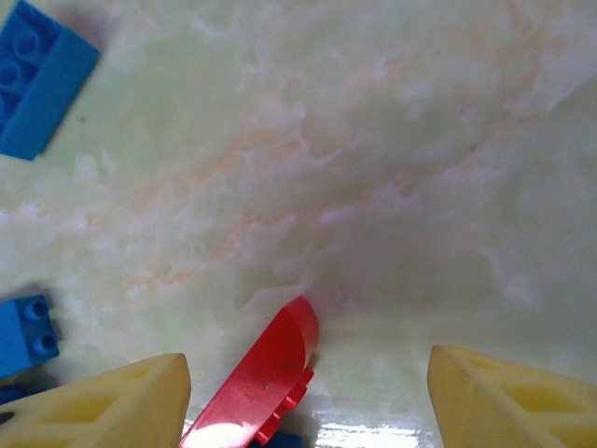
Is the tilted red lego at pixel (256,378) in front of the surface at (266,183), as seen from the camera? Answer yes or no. Yes.
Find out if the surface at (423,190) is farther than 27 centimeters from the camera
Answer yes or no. No.
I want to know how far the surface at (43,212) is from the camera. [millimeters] 180 millimeters.
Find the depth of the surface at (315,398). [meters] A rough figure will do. 0.15 meters.
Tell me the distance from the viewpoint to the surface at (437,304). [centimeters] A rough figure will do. 14 centimeters.
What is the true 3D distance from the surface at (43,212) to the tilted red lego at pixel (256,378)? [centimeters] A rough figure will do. 14 centimeters.
